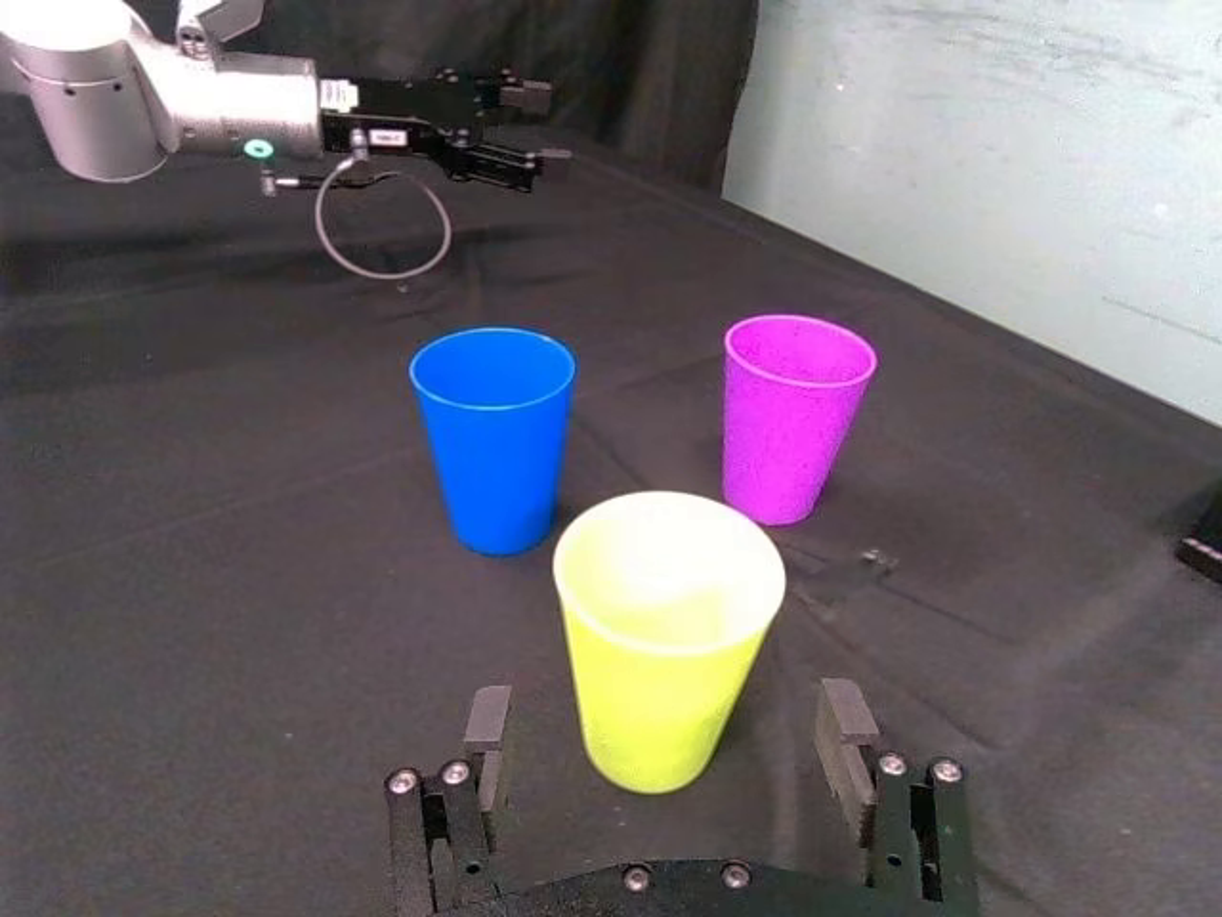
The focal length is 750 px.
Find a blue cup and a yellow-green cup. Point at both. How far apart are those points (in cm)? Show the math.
Blue cup: pixel (493, 386), depth ≈ 32.8 cm
Yellow-green cup: pixel (669, 577), depth ≈ 23.7 cm
Offset in the image plane ≈ 9.9 cm
Depth offset = 32.8 − 23.7 = 9.1 cm
Distance = √(offset in the image plane² + depth offset²) = √(9.9² + 9.1²) = 13.4 cm
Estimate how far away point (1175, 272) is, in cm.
66.1
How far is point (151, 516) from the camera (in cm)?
33.2
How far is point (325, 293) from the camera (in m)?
0.524
